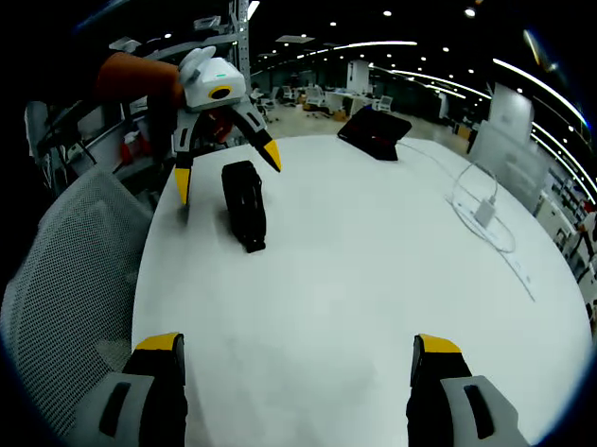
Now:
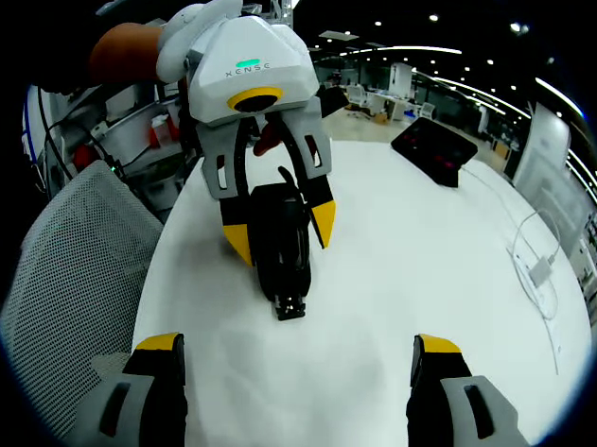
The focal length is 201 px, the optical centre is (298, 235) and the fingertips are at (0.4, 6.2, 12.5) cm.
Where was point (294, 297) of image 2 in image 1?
[258, 237]
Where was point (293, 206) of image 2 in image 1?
[249, 170]
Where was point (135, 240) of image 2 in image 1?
[129, 237]
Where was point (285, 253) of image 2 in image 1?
[245, 198]
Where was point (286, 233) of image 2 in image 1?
[247, 188]
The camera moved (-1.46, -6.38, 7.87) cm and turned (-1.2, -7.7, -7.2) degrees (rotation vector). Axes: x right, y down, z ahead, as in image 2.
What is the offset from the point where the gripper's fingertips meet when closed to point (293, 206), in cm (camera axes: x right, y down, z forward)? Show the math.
In image 1: (249, 170)
Lens distortion: too large to triangulate
Depth by eye ~ 14.3 cm
Right of the camera = (x - centre x) * depth / focal length = (293 - 298) * 14.3 / 201 = -0.4 cm
Down from the camera = (y - centre y) * depth / focal length = (206 - 235) * 14.3 / 201 = -2.1 cm
From the fingertips = (right, down, depth) - fingertips = (-0.4, -2.1, 14.3) - (0.4, 6.2, 12.5) = (-0.8, -8.3, 1.8) cm
Between the fingers? no
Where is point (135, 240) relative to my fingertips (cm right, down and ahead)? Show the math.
In image 1: (129, 237)
Lens distortion: too large to triangulate
Depth by eye ~ 22.1 cm
Right of the camera ~ -23.7 cm
Down from the camera ~ 0.7 cm
From the fingertips = (right, down, depth) - fingertips = (-23.7, 0.7, 22.1) - (0.4, 6.2, 12.5) = (-24.1, -5.5, 9.6) cm
Between the fingers? no
